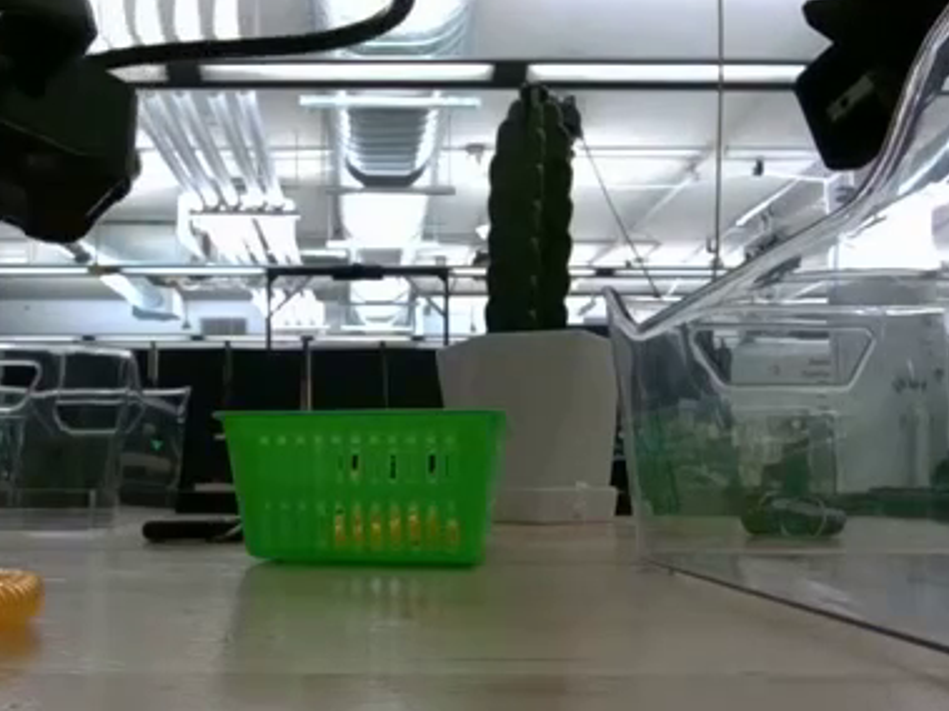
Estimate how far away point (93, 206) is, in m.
0.242
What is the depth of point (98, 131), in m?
0.220
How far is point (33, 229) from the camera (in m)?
0.248
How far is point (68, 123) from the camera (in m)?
0.213
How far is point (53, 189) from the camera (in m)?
0.234
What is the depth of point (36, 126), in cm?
20.8
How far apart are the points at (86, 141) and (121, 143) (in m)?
0.011
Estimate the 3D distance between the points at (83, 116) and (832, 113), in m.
0.398
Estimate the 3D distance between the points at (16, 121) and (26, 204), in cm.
3.9
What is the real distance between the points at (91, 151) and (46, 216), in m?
0.040
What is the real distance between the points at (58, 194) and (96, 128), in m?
0.027
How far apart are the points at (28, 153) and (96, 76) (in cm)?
2.9
